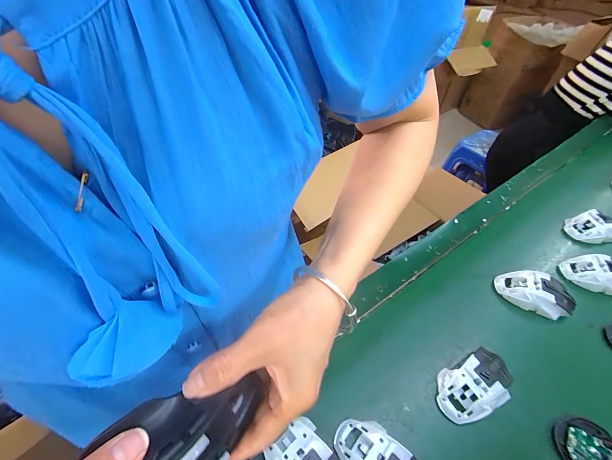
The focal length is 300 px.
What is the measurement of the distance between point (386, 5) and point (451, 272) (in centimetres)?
48.4

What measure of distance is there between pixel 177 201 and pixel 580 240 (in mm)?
751

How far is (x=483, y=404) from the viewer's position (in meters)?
0.373

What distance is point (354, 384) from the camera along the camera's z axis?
1.340 feet

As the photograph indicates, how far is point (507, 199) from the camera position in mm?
678

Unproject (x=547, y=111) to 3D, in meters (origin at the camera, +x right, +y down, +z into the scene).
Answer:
(0.847, -0.415, 1.050)

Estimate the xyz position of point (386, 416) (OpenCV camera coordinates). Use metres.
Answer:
(0.103, 0.239, 0.384)

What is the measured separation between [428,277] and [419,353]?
0.452ft

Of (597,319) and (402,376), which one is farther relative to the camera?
(597,319)

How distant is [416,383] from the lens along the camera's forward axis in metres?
0.410

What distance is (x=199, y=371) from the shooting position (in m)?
0.182

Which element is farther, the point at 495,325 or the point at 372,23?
the point at 495,325

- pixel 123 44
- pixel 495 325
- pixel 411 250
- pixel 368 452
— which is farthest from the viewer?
pixel 411 250

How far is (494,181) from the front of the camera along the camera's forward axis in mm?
1257

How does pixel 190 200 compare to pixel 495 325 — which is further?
pixel 495 325

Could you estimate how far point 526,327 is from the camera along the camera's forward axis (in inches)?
18.96

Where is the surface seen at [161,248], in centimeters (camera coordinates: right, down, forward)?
(-7.1, 0.9, 14.7)

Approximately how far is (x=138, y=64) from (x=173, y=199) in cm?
5.4

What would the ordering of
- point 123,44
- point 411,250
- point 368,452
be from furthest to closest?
point 411,250
point 368,452
point 123,44

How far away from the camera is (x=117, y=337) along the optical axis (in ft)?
0.481

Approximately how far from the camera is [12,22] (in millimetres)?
91

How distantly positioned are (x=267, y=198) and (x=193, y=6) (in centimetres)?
8.4

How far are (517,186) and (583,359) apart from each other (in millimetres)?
398
